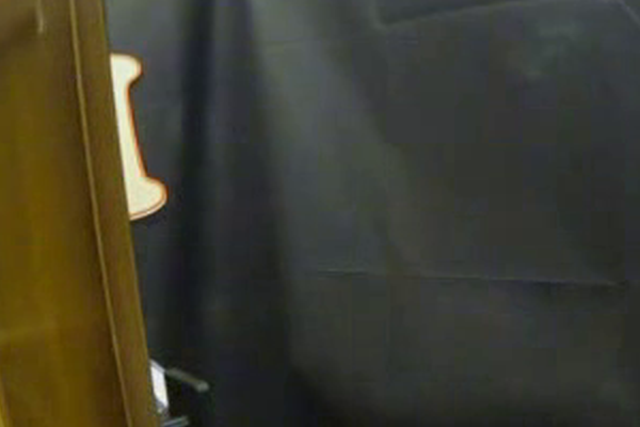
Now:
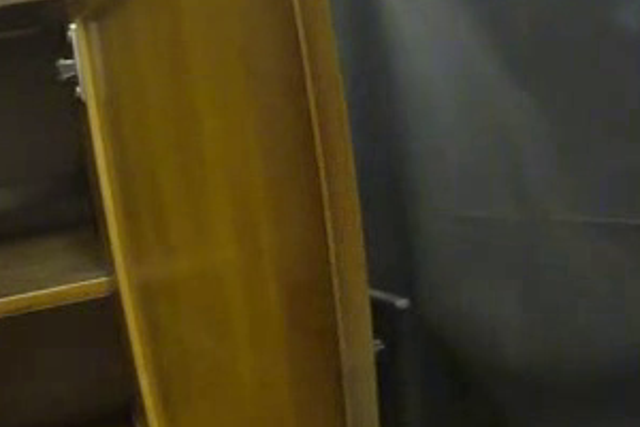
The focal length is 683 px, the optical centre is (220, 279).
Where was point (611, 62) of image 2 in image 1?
[478, 121]
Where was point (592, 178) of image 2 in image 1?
[456, 233]
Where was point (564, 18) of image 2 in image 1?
[434, 77]
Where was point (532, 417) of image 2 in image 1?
out of view
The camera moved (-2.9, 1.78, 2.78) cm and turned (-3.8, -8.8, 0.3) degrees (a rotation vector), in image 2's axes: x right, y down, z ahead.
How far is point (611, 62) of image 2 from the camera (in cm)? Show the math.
In image 1: (478, 121)
Lens distortion: too large to triangulate
Depth ≈ 64.4 cm
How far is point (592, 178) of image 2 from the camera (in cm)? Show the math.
In image 1: (456, 233)
Lens distortion: too large to triangulate
Depth ≈ 70.8 cm
